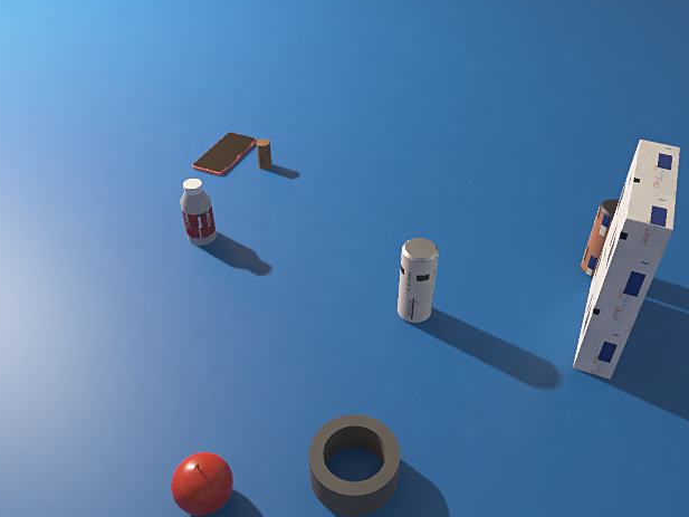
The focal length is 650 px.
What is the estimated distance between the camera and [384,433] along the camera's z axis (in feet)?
2.633

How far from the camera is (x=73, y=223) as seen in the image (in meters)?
1.195

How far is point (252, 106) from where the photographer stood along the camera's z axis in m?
1.526

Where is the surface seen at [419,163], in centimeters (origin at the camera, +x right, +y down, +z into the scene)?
(15.6, -19.8, 134.7)

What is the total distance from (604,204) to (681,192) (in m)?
0.369

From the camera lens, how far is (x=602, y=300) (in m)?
0.842

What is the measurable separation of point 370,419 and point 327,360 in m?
0.155

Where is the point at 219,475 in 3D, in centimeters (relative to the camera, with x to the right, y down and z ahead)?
(-14.2, 24.8, 75.3)

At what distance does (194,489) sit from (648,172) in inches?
26.76

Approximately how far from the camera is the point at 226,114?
149.8 centimetres

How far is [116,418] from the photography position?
88.1cm

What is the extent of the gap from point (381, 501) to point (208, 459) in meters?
0.209

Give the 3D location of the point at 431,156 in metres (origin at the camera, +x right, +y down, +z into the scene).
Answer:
(0.185, -0.215, 1.366)

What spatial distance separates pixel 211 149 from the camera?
1.371m

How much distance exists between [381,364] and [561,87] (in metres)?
1.013

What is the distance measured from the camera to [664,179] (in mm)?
816

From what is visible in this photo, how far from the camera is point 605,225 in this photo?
3.312 ft
